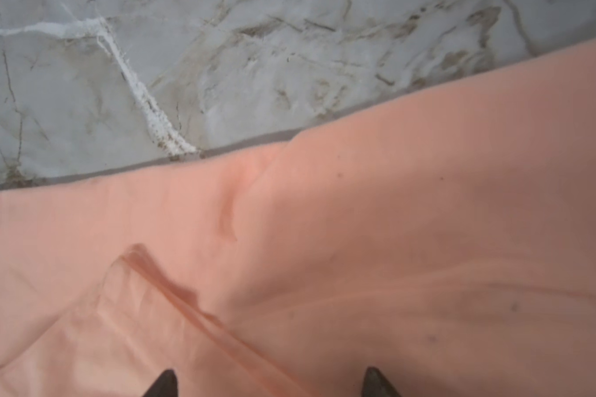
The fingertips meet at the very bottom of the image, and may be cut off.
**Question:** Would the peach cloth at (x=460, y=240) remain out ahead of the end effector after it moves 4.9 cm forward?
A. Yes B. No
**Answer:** B

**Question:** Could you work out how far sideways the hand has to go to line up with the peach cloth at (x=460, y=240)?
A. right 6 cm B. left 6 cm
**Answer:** A

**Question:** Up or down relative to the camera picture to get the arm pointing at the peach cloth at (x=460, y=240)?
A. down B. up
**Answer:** B

